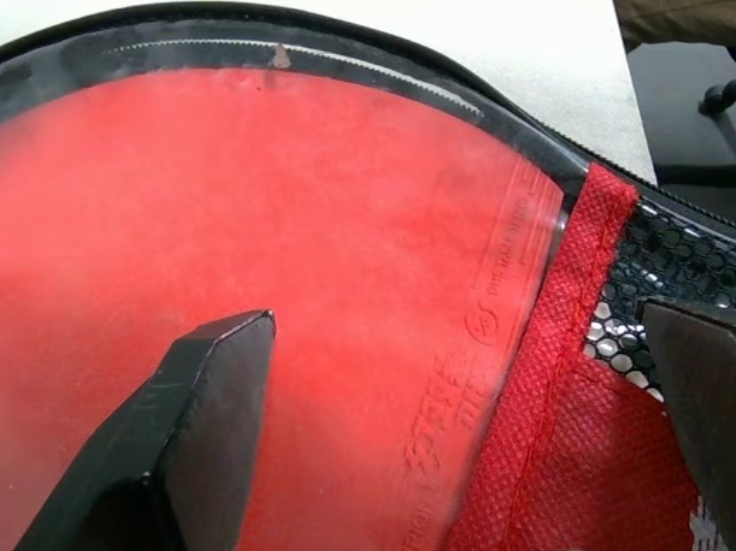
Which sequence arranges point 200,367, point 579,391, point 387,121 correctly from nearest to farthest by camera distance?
point 200,367 < point 579,391 < point 387,121

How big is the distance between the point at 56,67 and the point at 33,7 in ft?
0.239

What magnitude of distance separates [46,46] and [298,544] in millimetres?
135

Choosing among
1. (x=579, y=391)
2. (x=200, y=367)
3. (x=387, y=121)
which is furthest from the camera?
(x=387, y=121)

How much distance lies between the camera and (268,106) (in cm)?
13.9

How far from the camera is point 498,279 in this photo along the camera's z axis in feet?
0.378

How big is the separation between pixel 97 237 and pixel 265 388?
2.04 inches

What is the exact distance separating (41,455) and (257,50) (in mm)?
105

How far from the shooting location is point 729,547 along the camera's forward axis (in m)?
0.072

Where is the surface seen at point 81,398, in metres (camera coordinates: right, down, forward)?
(-0.054, 0.023, 0.108)

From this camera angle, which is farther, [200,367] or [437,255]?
[437,255]

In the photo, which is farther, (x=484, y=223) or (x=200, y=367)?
(x=484, y=223)

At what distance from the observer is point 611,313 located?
10.7 cm

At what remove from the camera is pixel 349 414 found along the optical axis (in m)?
0.105

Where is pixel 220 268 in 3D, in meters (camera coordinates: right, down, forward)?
(-0.031, -0.002, 0.120)

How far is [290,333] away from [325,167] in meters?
0.042

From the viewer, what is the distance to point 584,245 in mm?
114

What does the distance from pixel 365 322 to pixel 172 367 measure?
46 mm

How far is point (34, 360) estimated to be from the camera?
0.366 ft

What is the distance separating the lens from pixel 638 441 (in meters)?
0.096

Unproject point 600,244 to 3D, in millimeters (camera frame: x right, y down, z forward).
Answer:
(48, -6, 113)

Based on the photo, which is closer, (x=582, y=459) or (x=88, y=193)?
(x=582, y=459)

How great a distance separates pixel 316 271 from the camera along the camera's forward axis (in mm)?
119
